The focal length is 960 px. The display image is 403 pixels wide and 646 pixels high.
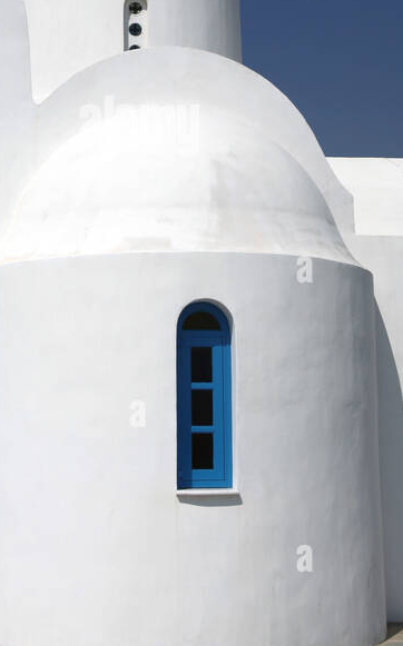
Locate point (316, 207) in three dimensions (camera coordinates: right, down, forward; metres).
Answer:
(1.13, -1.15, 9.41)

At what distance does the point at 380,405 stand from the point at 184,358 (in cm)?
270

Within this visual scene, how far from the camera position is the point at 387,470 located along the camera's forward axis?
10079mm

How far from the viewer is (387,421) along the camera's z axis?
33.2ft

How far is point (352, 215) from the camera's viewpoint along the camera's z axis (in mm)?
10145

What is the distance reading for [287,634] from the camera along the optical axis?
8313 mm

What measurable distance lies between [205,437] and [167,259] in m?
2.28

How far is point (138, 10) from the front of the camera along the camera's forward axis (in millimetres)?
11845

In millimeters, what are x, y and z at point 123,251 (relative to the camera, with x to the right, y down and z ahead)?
(-675, -619, 8193)

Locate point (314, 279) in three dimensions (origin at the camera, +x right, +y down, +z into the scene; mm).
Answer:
(998, -404, 8614)

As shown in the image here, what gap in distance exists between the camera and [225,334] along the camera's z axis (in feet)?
27.4

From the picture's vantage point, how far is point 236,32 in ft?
41.7

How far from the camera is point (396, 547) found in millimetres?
10061

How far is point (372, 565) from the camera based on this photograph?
29.8ft
